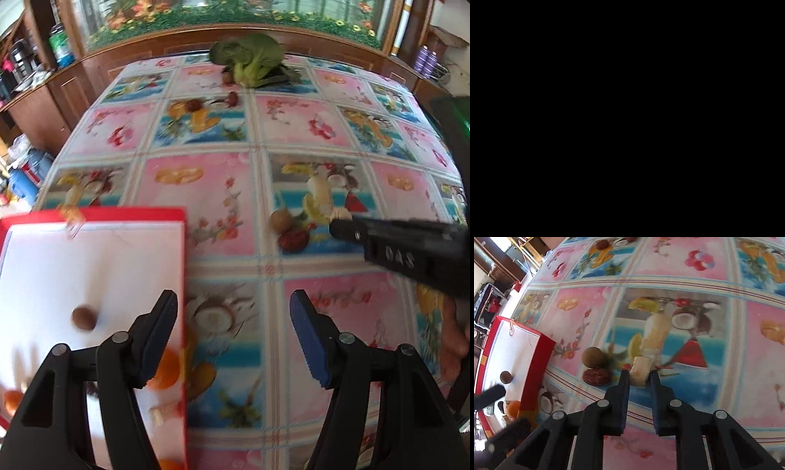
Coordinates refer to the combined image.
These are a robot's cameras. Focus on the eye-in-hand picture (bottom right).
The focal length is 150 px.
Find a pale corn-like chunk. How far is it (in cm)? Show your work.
Pixel: (641, 371)
Opposite edges: (635, 386), (645, 357)
Apparent size = √((645 - 635)² + (386 - 357)²) = 31 px
True size ≈ 2.6 cm
Distance = focal length · true size / apparent size = 150 · 2.6 / 31 = 12.6 cm
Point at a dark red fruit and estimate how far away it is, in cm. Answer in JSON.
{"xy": [596, 376], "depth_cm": 13.3}
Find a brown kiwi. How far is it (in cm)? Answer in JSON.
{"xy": [593, 357], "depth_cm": 13.9}
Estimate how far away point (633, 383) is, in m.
0.117
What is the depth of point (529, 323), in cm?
23.5
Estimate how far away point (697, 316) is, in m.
0.140
